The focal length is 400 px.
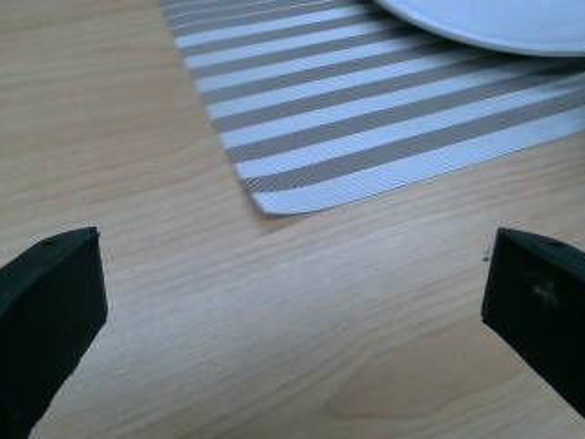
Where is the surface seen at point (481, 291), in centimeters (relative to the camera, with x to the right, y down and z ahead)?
(7.2, 2.8, 15.9)

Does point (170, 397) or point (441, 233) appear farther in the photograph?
point (441, 233)

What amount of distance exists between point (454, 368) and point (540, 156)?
0.122 metres

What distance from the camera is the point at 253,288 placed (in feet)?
0.491

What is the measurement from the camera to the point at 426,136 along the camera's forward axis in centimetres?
20.5

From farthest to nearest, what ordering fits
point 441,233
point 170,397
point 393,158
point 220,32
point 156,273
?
point 220,32 > point 393,158 > point 441,233 > point 156,273 > point 170,397

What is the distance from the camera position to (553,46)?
0.741 ft

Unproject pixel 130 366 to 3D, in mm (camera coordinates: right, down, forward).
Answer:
(-55, 50, 129)

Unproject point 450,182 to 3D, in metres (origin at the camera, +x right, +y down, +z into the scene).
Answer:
(0.072, -0.017, 0.189)

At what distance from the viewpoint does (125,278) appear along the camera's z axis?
0.479ft

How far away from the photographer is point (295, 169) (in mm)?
183

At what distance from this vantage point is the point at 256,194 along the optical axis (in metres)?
0.168

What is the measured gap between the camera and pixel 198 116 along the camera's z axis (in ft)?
0.655

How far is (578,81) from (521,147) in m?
0.076

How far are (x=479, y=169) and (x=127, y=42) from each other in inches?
8.23

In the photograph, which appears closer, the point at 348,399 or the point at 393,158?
the point at 348,399

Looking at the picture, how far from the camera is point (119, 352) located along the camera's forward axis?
13.1 cm

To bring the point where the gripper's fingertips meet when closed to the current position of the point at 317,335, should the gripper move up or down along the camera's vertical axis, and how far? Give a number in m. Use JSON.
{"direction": "down", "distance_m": 0.033}

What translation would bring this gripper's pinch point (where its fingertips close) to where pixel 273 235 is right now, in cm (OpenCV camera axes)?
(-0.7, -0.1, 5.0)

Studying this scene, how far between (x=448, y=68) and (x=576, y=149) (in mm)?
79

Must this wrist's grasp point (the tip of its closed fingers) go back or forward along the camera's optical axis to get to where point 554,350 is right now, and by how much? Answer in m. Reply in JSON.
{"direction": "back", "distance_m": 0.037}

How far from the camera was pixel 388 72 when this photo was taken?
0.765ft

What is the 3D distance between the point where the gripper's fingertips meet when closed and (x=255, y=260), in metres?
0.045

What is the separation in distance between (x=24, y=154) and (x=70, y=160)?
0.023 meters

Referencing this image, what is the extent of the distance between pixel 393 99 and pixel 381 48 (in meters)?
0.048

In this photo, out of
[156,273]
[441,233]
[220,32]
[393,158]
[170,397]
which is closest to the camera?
[170,397]
